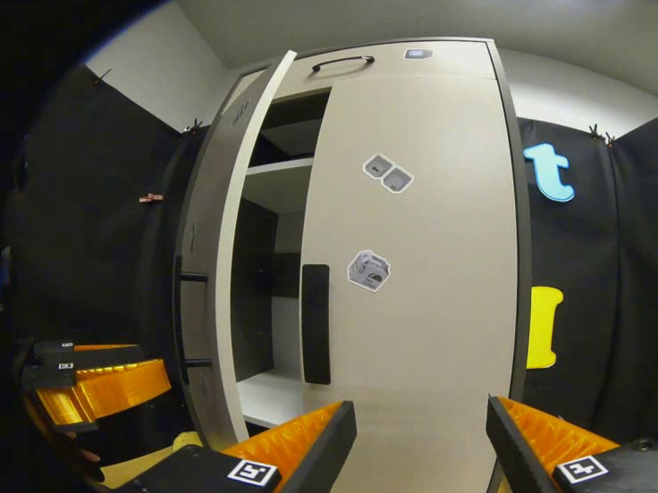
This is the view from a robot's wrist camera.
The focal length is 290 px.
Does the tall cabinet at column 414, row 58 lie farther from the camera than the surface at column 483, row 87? Yes
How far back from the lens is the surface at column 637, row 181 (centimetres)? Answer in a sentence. Relative to the camera, the surface at column 637, row 181 sits at a depth of 61.3cm.
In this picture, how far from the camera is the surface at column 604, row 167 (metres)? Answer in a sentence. The surface at column 604, row 167 appears at a camera distance of 0.777m.
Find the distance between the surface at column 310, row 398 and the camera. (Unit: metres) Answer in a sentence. From the viewpoint of this photo, the surface at column 310, row 398 is 0.282m away.
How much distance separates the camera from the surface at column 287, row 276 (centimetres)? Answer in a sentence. The z-distance from the camera to the surface at column 287, row 276 is 71.3cm.
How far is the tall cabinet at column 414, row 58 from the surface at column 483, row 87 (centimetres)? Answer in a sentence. The tall cabinet at column 414, row 58 and the surface at column 483, row 87 sit about 18.0cm from each other.
